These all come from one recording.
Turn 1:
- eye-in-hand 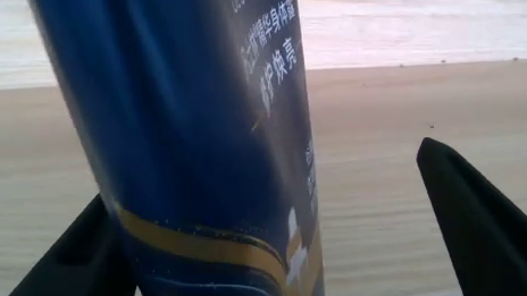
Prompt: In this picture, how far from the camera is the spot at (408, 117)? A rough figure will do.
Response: roughly 13 inches

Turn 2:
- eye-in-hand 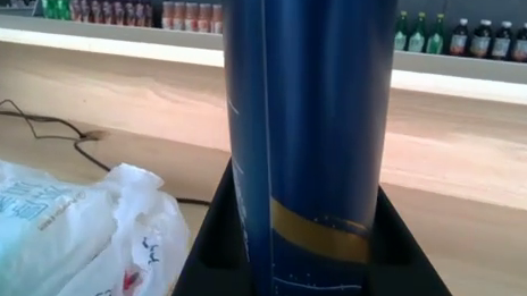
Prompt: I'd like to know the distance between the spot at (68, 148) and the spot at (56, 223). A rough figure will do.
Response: roughly 13 inches

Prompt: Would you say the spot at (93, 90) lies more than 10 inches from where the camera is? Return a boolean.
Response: true

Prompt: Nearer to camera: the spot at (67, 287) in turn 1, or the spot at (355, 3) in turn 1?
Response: the spot at (67, 287) in turn 1

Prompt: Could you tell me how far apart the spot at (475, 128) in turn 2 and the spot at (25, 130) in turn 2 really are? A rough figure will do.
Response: roughly 26 inches

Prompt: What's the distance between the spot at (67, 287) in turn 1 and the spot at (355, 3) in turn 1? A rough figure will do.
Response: roughly 16 inches

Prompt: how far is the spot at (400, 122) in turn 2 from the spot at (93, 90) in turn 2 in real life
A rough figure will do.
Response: roughly 19 inches

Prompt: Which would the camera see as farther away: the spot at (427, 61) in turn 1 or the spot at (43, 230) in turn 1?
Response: the spot at (427, 61) in turn 1

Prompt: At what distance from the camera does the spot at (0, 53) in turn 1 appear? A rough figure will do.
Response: roughly 16 inches

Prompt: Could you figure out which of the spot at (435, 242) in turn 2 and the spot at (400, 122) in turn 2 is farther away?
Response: the spot at (400, 122) in turn 2

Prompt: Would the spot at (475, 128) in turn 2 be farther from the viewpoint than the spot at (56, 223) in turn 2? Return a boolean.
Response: true

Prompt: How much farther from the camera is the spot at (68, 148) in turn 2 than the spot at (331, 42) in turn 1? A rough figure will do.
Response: 5 inches

